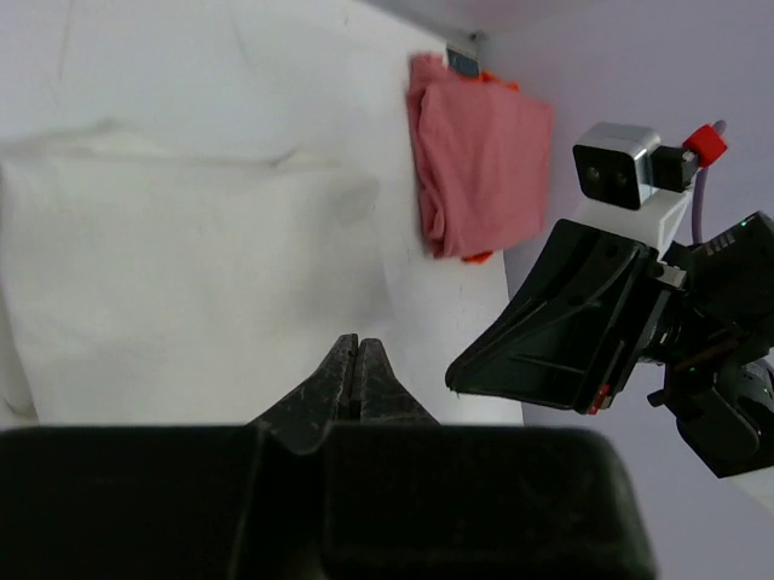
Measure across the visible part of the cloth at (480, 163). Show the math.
Real size ≈ 18.0 cm
Edge pixels: (480, 82), (480, 253)
Size in the image = 253 − 82 = 171 px
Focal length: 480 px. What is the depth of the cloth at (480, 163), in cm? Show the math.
Distance from the camera = focal length × real size ÷ size in the image = 480 × 18.0 ÷ 171 = 50.5 cm
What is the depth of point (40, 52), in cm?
20.6
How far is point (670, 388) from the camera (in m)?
0.319
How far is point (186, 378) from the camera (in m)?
0.258
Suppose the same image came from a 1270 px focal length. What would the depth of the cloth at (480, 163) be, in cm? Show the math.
Distance from the camera = focal length × real size ÷ size in the image = 1270 × 18.0 ÷ 171 = 133.7 cm
